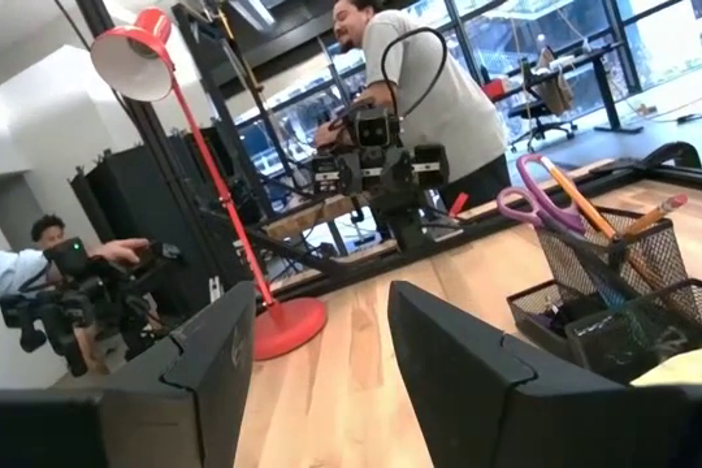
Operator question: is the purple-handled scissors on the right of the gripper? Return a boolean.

True

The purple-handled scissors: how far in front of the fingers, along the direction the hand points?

27.3 centimetres

